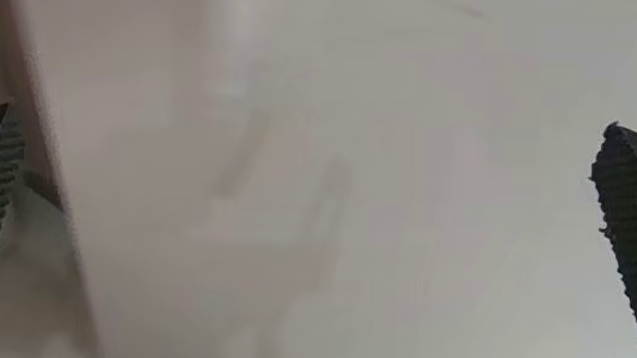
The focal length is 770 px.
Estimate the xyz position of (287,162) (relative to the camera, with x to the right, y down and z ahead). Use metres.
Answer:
(-0.016, -0.008, 0.358)

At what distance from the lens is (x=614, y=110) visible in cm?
25.9

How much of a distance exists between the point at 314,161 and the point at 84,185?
18.0 centimetres

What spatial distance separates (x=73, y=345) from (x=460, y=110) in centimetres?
85.8

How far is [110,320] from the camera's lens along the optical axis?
64.7 centimetres

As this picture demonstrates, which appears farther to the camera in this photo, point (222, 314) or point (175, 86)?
point (222, 314)

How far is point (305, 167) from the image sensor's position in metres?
0.356

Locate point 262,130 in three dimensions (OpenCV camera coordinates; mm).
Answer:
(-27, -22, 347)

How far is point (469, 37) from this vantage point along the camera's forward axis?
260 mm

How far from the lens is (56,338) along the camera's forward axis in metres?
1.014

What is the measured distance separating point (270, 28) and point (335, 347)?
0.271 metres

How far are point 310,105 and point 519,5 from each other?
0.104 metres

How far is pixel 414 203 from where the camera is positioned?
344mm

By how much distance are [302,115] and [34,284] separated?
0.843 m

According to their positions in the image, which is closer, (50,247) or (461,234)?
(461,234)

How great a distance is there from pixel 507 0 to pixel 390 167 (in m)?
0.105

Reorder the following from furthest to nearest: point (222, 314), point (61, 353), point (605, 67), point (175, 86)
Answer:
point (61, 353) → point (222, 314) → point (175, 86) → point (605, 67)

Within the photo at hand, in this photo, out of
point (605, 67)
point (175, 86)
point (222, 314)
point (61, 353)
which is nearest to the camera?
point (605, 67)

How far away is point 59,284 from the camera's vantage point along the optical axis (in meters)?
1.054

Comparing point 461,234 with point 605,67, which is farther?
point 461,234

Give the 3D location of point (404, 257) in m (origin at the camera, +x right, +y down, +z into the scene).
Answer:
(0.039, 0.038, 0.382)

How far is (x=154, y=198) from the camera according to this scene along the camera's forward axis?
437 millimetres

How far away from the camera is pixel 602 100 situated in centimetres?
25.8
